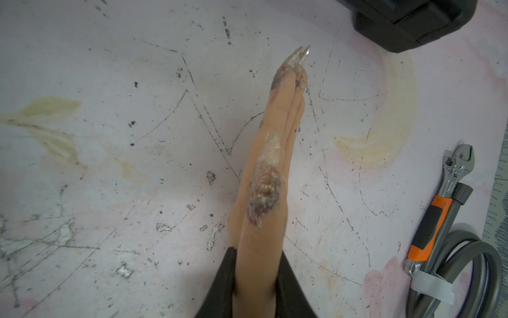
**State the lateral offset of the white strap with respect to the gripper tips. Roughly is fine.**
25 cm to the right

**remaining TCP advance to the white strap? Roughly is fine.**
8 cm

